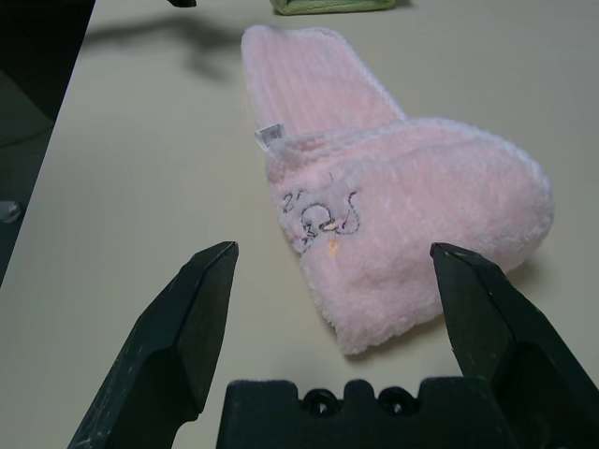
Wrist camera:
Prompt: Find the depth of the point at (309, 375). Answer in cm.
Response: 17.7 cm

Prompt: If I'm looking through this camera, how far away is the point at (396, 239) (cm)?
Response: 19.0 cm

Prompt: Does the point at (190, 294) sit beyond the 20 cm mark from the camera? (Y/N)
Response: N

Prompt: Tell me the distance from the viewpoint to the point at (215, 85). Answer in cm.
Response: 35.4 cm

Prompt: Need depth of the point at (319, 357) from the camera. Answer in cm.
Response: 18.3 cm

Prompt: Depth estimate for the point at (84, 370), please. Answer in cm.
Response: 17.7 cm

